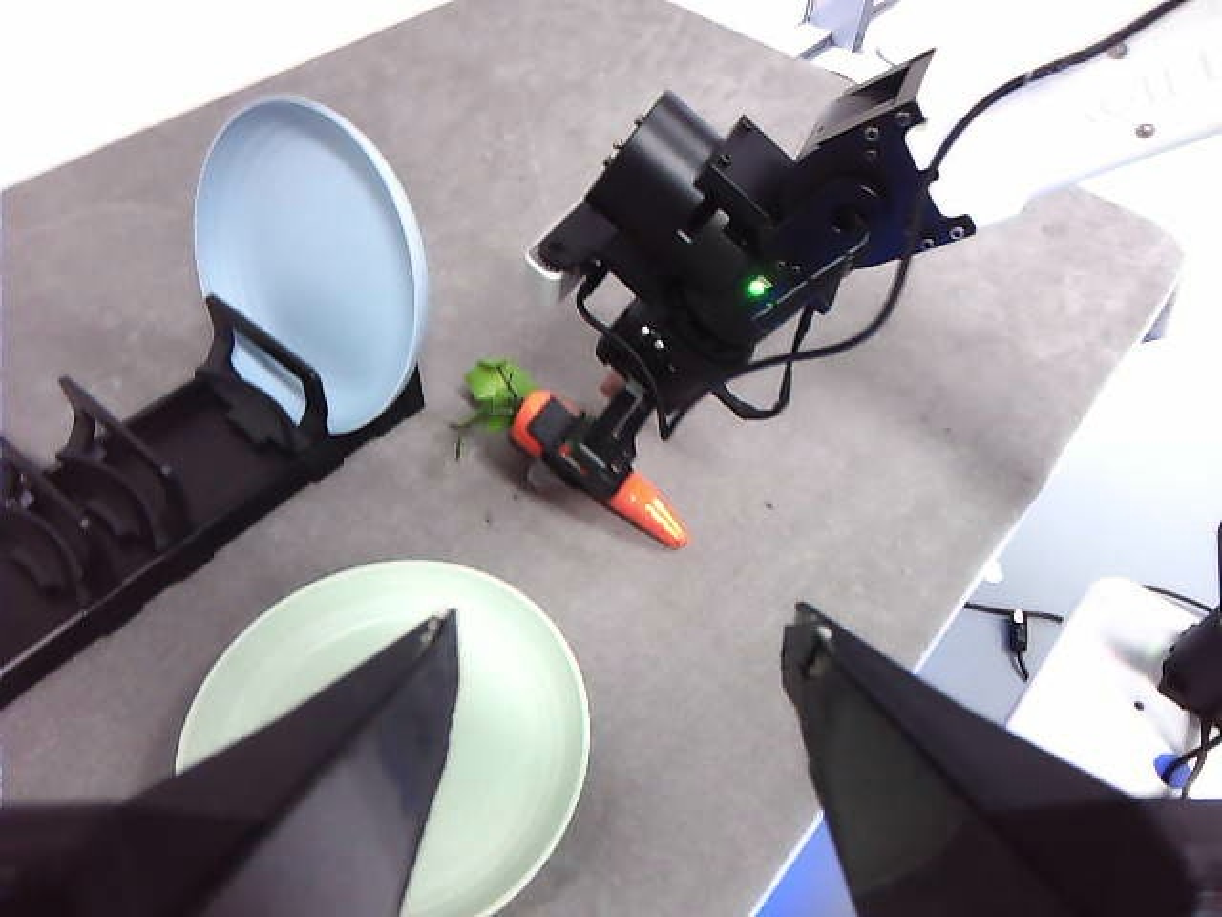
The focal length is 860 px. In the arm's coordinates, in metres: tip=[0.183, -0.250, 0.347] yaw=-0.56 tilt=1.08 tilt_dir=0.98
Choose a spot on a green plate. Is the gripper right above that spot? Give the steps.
Green plate: pixel (520, 740)
Spot straight below the gripper: below the picture
Gap right in the picture ≈ -0.036 m
Gap up in the picture ≈ 0.124 m
Picture right, in the arm's axes = (cos(yaw), sin(yaw)) = (cos(-0.56), sin(-0.56)) = (0.847, -0.531)
Picture up, in the arm's axes = (-sin(yaw), cos(yaw)) = (0.531, 0.847)
Move = gap right * picture right + gap up * picture up = -0.036 * (0.847, -0.531) + 0.124 * (0.531, 0.847) = (0.035, 0.124) m
New position = tip + move = (0.183, -0.250) + (0.035, 0.124) = (0.218, -0.126) m
Length of the move = sqrt(0.035^2 + 0.124^2) = 0.129 m
Lined up (within 0.02 m)? 0.129 >= 0.02, so no
